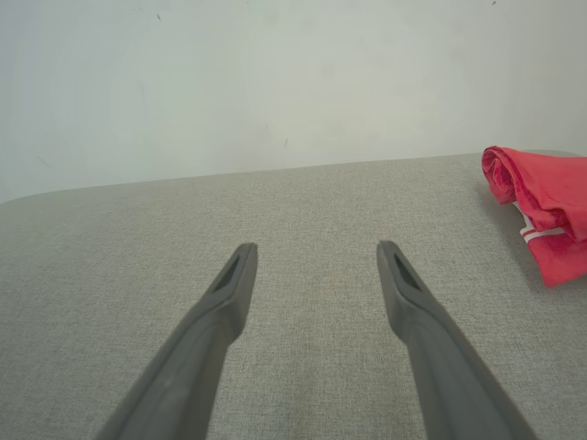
- What's the difference between how far point <104, 255> is and how far point <425, 314> is from the camera?
- 0.243m
- Distance of point <90, 282> from the lens?
- 0.284m
- What is the distance between the camera and point <98, 142>?
- 0.696m
- distance camera point <129, 374>
- 0.201m
- Depth to point <501, 309>, please.
- 0.184m
- What depth would a depth sensor at the camera report for point <9, 370>?
- 0.223m
